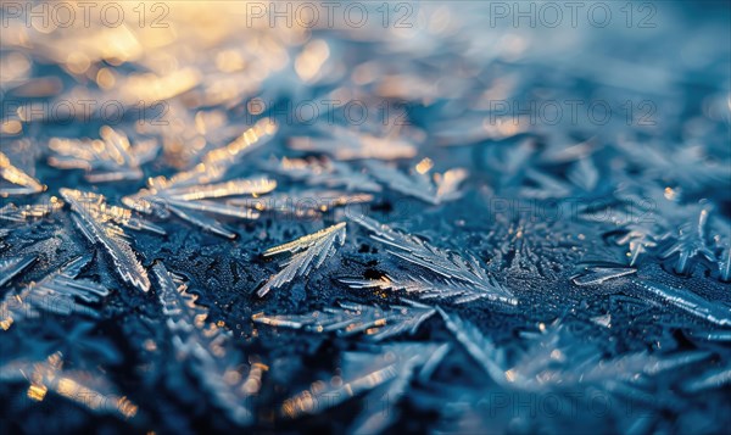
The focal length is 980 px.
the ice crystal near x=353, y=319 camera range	8.1cm
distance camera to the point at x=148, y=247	8.8cm
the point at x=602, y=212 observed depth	9.8cm
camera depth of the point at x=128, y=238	8.9cm
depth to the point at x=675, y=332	8.2cm
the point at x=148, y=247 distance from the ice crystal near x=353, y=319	2.1cm
